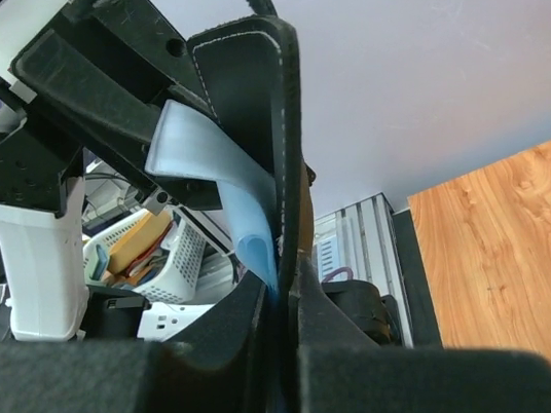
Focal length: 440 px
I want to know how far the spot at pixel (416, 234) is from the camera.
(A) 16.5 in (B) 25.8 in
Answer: B
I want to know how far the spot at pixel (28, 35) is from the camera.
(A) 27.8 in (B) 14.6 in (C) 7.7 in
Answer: C
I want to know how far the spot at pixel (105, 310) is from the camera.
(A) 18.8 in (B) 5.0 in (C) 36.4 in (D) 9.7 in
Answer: A
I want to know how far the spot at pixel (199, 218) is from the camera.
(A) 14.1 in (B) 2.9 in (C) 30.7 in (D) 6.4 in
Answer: C
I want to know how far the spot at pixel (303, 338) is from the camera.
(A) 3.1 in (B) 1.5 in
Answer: A
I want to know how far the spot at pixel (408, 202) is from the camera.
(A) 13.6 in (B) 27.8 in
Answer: B
